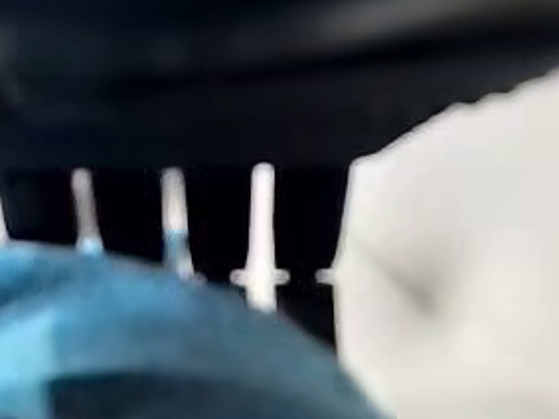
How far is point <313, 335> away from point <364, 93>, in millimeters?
Roughly 62 millimeters.
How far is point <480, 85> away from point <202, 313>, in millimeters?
Roughly 57 millimeters.
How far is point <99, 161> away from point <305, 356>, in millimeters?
Roughly 51 millimeters.
